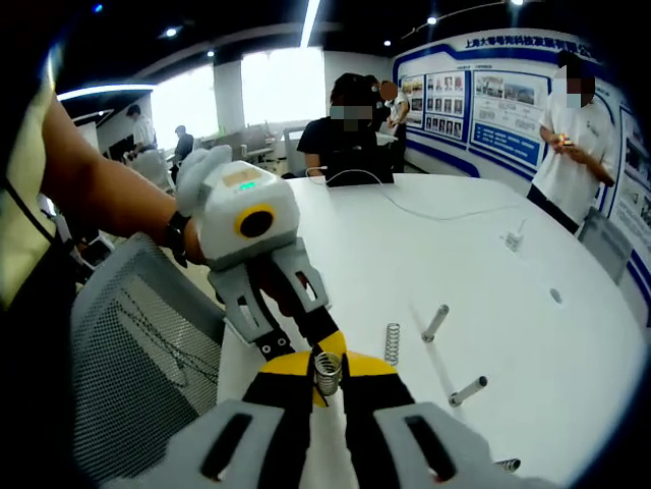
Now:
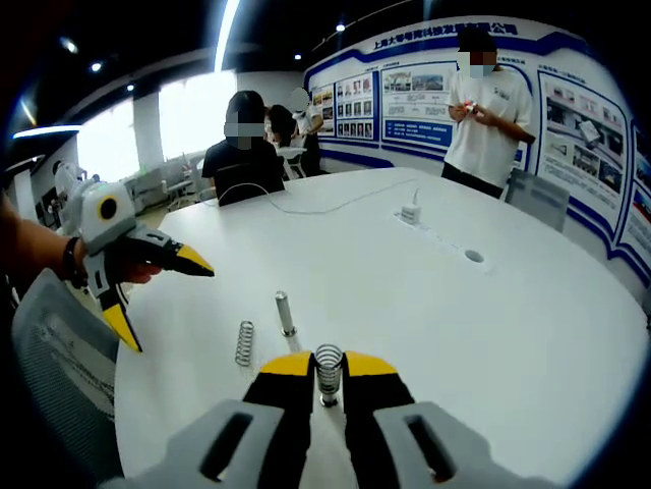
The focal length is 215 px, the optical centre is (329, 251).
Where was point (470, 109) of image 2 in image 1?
[566, 144]
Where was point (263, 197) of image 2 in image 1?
[374, 186]
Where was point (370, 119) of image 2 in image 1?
[460, 119]
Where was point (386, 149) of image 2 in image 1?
[472, 152]
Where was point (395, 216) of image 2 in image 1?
[500, 239]
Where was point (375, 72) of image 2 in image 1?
[468, 72]
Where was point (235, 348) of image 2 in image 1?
[379, 349]
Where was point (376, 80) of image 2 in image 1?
[468, 81]
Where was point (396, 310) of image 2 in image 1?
[504, 332]
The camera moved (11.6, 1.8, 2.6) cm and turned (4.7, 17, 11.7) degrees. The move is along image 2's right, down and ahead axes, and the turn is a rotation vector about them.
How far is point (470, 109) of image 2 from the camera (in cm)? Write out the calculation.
In image 1: (566, 144)
Lens distortion: too large to triangulate
Estimated depth ≈ 65.9 cm
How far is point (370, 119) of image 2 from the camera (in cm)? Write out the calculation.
In image 1: (460, 119)
Lens distortion: too large to triangulate
Estimated depth ≈ 266.3 cm
